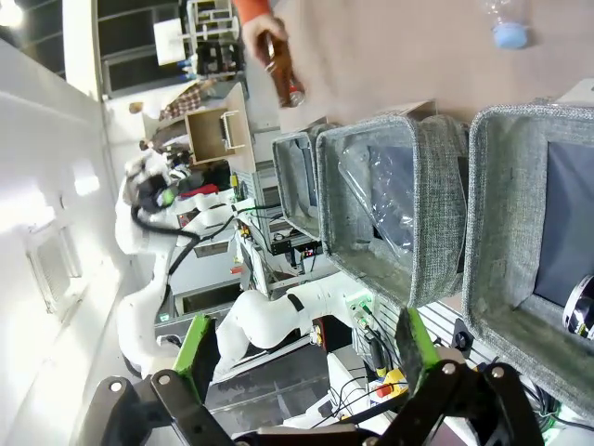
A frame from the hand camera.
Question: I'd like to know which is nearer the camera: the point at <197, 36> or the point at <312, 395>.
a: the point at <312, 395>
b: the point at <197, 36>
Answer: a

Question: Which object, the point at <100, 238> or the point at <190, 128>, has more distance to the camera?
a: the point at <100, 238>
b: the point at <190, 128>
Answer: a

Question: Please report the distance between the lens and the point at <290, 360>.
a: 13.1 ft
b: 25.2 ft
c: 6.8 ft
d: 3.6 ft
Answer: a

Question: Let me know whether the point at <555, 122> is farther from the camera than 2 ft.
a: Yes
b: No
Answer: b

